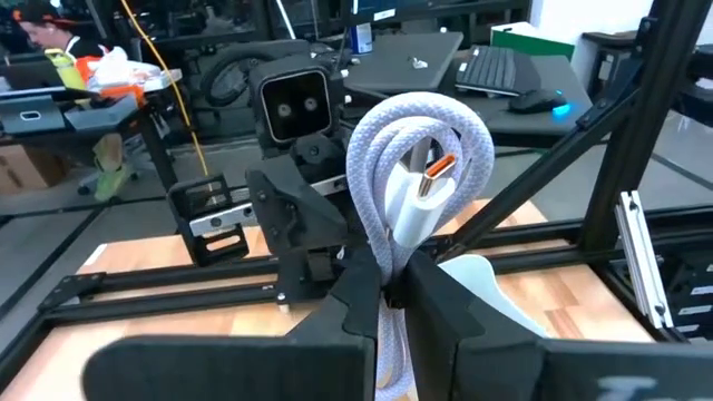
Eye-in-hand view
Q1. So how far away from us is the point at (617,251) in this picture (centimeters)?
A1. About 46.7 cm.

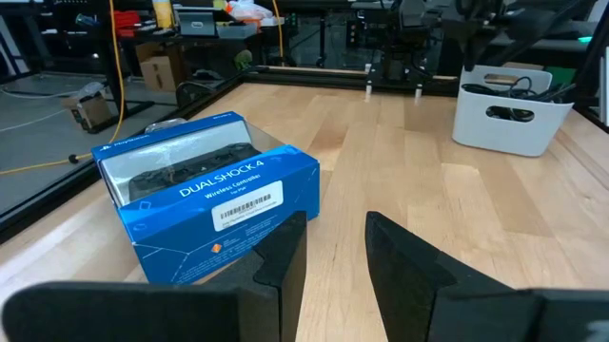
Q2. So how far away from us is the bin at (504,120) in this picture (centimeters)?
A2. About 43.1 cm.

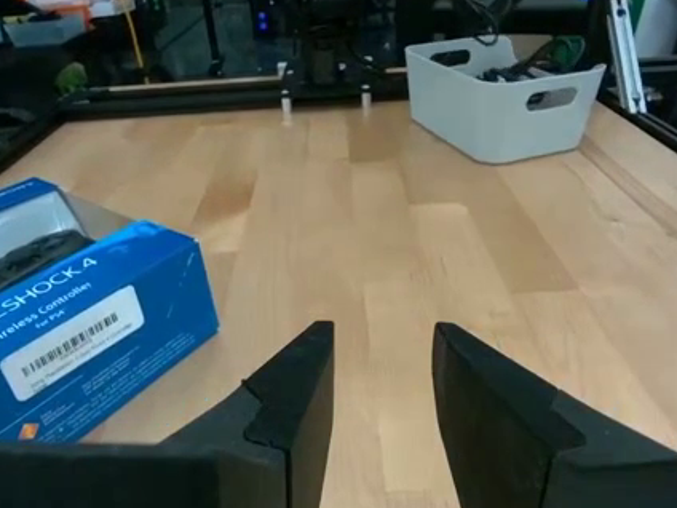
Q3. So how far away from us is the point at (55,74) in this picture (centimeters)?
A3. About 262.3 cm.

